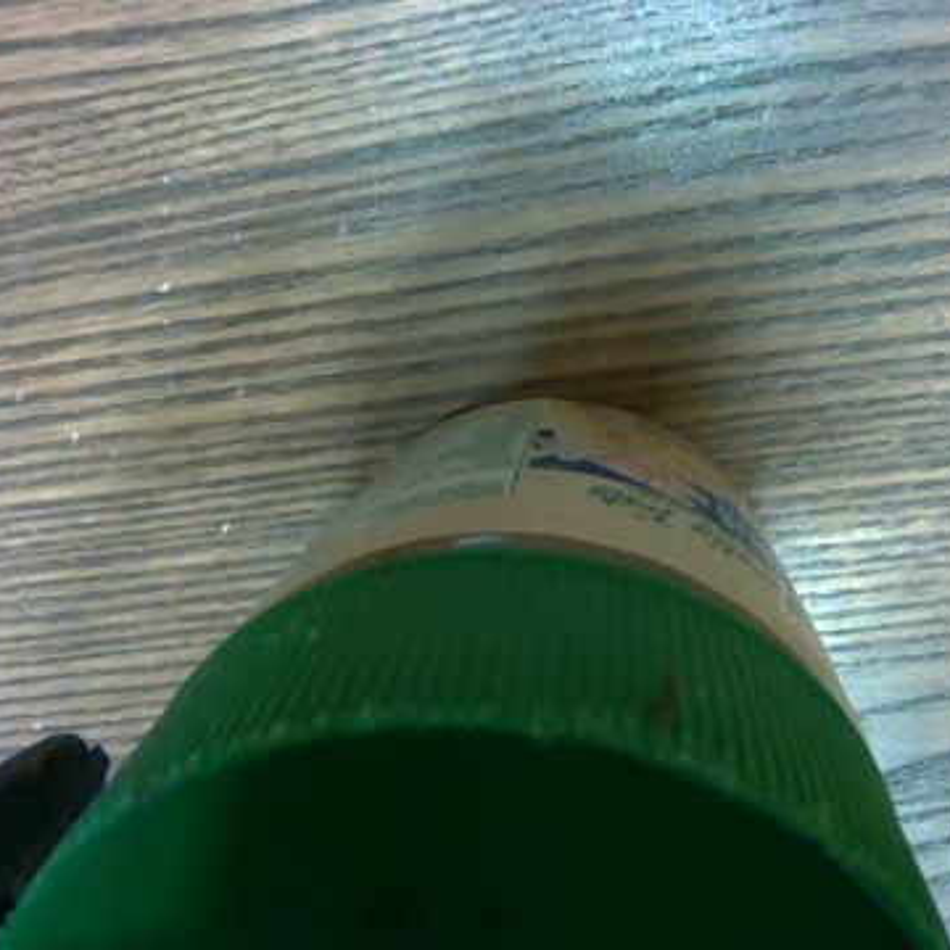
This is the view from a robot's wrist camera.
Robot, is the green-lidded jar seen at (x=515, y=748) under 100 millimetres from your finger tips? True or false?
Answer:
true
